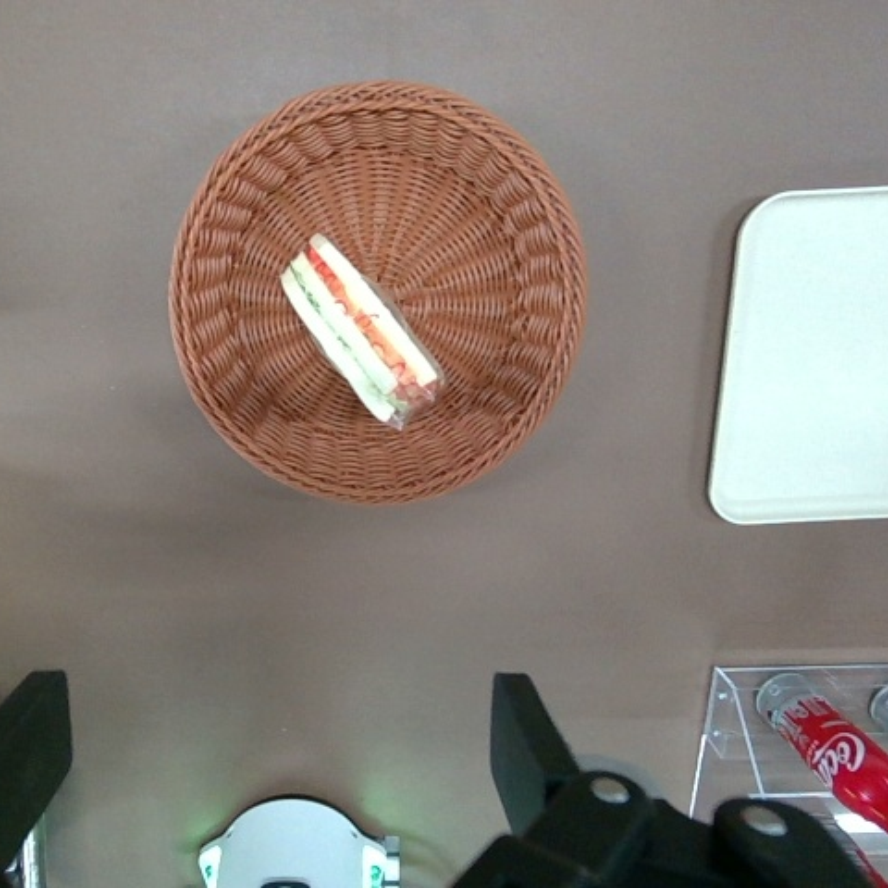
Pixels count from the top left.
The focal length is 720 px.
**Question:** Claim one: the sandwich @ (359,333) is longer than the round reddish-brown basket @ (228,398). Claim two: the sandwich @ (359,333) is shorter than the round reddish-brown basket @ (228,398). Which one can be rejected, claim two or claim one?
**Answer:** claim one

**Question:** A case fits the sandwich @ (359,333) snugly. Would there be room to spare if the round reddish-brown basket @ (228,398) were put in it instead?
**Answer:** no

